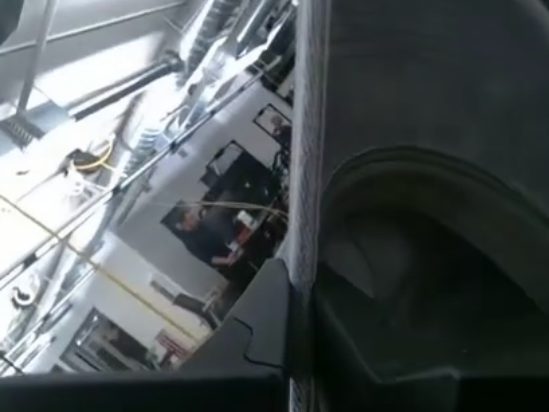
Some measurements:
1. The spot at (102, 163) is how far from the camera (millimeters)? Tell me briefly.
In this image, the depth of the spot at (102, 163) is roughly 4847 mm.
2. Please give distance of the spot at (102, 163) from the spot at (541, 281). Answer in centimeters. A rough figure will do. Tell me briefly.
The spot at (541, 281) lies at a distance from the spot at (102, 163) of about 515 cm.
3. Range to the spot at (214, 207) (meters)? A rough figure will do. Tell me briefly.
The spot at (214, 207) sits 4.86 m from the camera.
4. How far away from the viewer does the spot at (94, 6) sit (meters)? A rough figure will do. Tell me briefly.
The z-distance from the camera to the spot at (94, 6) is 3.17 m.
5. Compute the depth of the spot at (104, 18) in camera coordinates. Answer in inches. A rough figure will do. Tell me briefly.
The depth of the spot at (104, 18) is 134 in.
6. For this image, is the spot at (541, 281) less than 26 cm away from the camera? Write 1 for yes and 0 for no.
1
